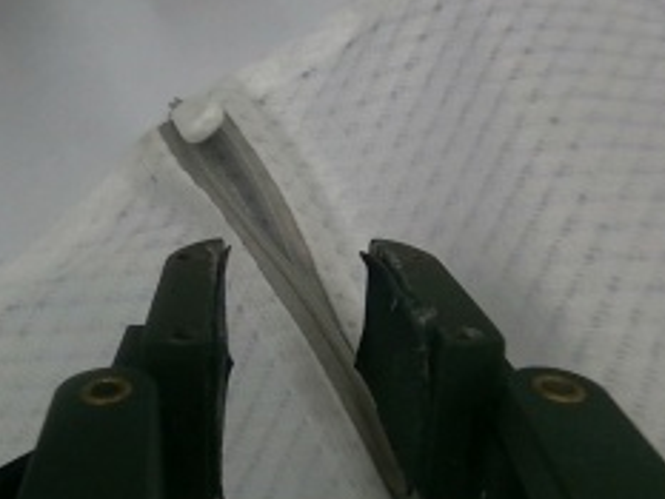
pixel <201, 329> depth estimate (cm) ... 7.8
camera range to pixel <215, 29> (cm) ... 16.9
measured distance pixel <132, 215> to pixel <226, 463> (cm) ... 6.5
